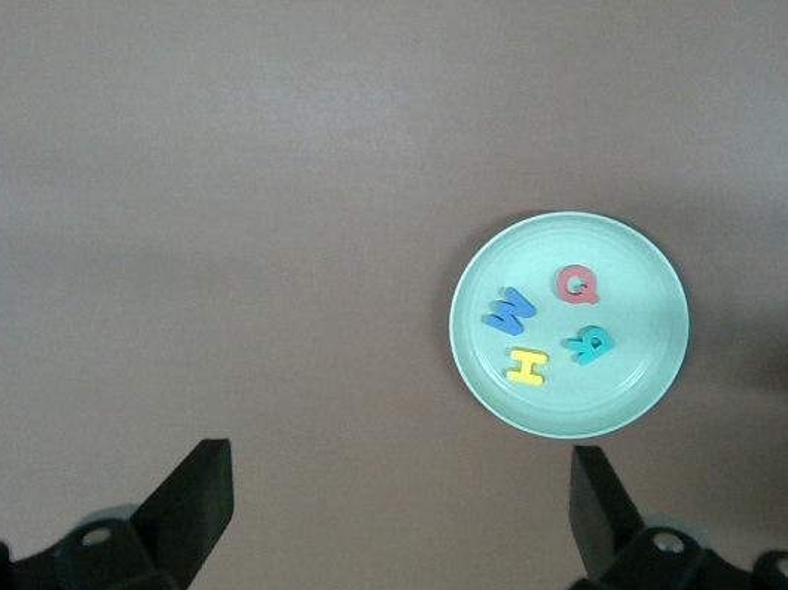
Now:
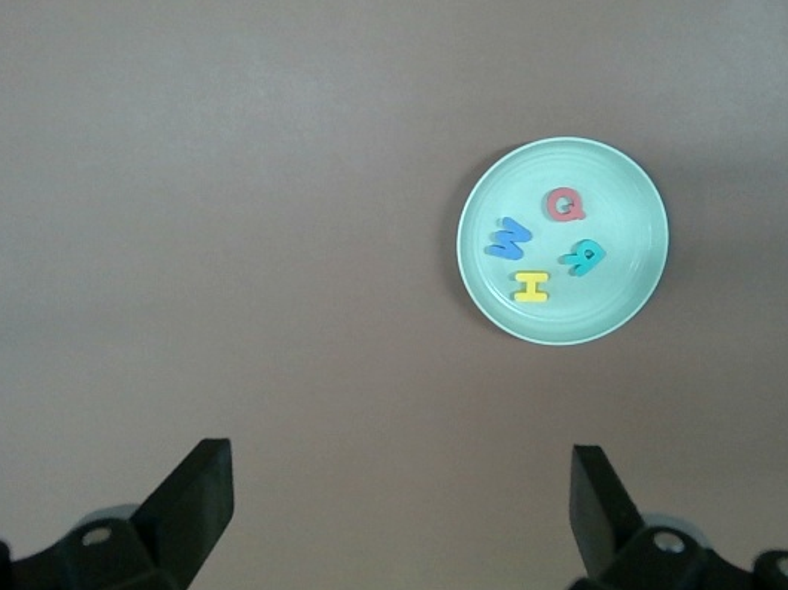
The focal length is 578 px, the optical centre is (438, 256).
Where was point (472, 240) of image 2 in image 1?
[469, 305]
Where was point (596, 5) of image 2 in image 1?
[645, 72]
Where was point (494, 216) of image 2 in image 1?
[497, 284]
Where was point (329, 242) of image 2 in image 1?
[319, 282]
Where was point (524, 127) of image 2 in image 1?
[544, 192]
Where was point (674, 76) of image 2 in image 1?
[722, 162]
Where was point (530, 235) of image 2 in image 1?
[533, 311]
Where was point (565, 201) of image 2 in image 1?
[578, 280]
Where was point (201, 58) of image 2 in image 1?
[216, 71]
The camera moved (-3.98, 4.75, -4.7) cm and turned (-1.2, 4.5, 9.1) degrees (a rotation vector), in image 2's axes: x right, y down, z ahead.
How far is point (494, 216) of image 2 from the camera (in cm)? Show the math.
In image 1: (497, 284)
Lens distortion: small
Corrected for the turn = (497, 284) rotated by (1.2, -4.5, -9.1) degrees = (454, 266)
Disparity in y = 266 − 216 = 50 px
Pixels from centre = 266 − 256 = 10 px
Depth = (focal length × move down − pixels from centre × move ahead) ÷ disparity = (578 × 4.75 − 10 × (-4.7)) ÷ 50 = (2745.5 − (-47)) ÷ 50 = 2792.5 ÷ 50 = 55.9 cm
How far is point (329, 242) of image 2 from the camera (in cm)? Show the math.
In image 1: (319, 282)
Lens distortion: small
Corrected for the turn = (319, 282) rotated by (1.2, -4.5, -9.1) degrees = (276, 293)
Disparity in x = 276 − 329 = -53 px
Pixels from centre = 276 − 438 = -162 px
Depth = (focal length × move right − pixels from centre × move ahead) ÷ disparity = (578 × (-3.98) − (-162) × (-4.7)) ÷ (-53) = (-2300.44 − 761.4) ÷ (-53) = -3061.84 ÷ (-53) = 57.8 cm
